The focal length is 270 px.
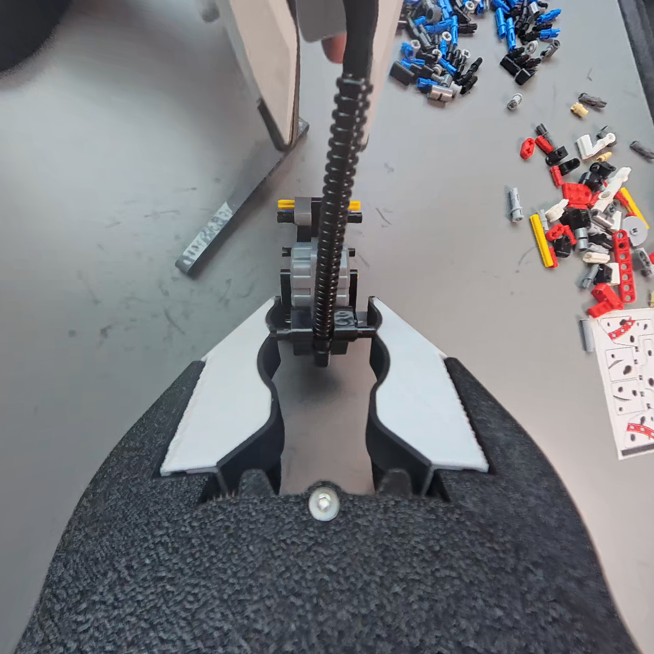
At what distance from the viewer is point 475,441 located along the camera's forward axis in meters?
0.07

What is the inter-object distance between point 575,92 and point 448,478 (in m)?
0.34

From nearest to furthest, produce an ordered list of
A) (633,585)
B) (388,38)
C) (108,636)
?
(108,636)
(388,38)
(633,585)

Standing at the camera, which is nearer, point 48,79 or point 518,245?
point 48,79

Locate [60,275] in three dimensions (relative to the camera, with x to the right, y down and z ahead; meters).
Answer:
(-0.135, -0.026, 0.139)

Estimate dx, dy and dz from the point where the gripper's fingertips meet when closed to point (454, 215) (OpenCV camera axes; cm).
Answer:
(8.9, -6.4, 3.9)

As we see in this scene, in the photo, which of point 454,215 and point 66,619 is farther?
point 454,215

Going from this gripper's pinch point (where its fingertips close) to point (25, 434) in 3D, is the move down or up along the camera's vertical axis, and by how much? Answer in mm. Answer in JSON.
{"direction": "down", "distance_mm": 64}

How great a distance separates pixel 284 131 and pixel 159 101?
123 mm

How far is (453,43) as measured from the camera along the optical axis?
0.663 ft

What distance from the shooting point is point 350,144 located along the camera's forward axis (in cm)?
7.3

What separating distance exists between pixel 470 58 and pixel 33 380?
0.35 m

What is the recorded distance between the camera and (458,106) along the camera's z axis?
20.3 centimetres

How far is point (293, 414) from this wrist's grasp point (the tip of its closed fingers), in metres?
0.07

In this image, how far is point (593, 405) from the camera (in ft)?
0.65

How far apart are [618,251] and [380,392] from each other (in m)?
0.26

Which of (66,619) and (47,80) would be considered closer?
(66,619)

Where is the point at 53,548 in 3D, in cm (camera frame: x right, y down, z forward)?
(-12.5, 10.1, 12.5)

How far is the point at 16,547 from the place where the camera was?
0.402 ft

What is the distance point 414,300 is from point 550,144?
0.17 m

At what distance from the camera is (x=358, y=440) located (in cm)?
16.1

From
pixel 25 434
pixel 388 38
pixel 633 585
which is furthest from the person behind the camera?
pixel 633 585

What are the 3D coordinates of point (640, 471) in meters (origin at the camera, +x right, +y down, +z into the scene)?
(0.228, 0.105, 0.199)

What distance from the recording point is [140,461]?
6.2 centimetres

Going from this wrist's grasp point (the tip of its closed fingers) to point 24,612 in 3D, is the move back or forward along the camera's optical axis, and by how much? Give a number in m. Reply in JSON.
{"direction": "back", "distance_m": 0.032}

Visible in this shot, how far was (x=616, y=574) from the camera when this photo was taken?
7.31 inches

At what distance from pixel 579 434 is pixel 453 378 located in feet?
0.61
